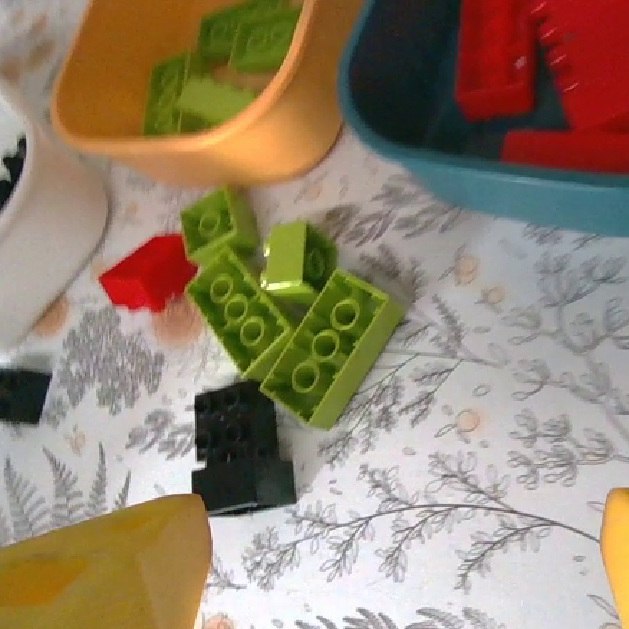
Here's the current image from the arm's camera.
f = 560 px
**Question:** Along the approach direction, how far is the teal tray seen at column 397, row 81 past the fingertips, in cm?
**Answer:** 20.5

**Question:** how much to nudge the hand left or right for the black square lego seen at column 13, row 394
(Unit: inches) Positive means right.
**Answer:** -8.5

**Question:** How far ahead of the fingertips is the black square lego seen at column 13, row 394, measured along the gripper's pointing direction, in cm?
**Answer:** 19.4

